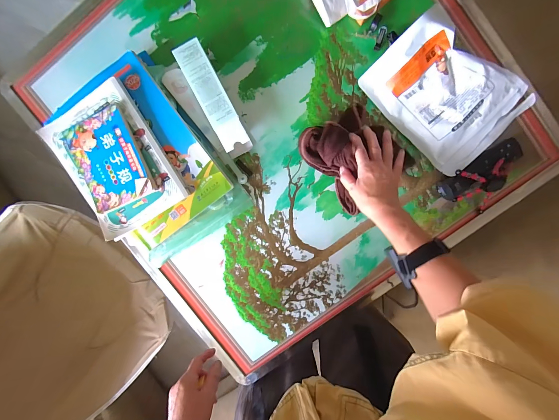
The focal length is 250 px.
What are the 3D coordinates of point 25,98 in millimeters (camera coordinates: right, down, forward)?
(-495, -217, 496)

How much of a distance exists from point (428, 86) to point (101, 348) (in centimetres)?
117.2

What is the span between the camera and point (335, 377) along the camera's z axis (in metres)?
0.458

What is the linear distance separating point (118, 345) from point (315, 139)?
0.951 metres

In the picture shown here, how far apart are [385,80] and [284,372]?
1.939ft

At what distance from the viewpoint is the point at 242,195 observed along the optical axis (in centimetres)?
48.4

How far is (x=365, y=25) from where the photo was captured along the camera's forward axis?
45.3 cm

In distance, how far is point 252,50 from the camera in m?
0.471

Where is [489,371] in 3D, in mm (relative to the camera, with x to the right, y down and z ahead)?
(162, 124, 196)

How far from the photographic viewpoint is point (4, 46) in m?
1.172

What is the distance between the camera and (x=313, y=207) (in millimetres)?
495

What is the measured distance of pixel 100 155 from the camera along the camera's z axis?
435 mm

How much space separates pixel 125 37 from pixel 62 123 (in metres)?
0.193

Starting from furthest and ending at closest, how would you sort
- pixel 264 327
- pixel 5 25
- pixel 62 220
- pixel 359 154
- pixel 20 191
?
pixel 20 191 > pixel 5 25 > pixel 62 220 > pixel 264 327 > pixel 359 154

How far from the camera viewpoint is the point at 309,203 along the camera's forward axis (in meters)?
0.494

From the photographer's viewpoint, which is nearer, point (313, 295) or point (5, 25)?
point (313, 295)

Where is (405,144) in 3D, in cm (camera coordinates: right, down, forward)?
(23.4, -12.2, 47.3)

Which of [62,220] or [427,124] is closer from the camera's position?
[427,124]

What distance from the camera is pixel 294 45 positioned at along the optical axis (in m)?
0.467

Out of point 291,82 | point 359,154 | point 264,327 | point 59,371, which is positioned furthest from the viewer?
point 59,371

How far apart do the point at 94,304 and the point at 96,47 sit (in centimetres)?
96.6

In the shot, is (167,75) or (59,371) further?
(59,371)

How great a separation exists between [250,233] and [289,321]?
195 mm
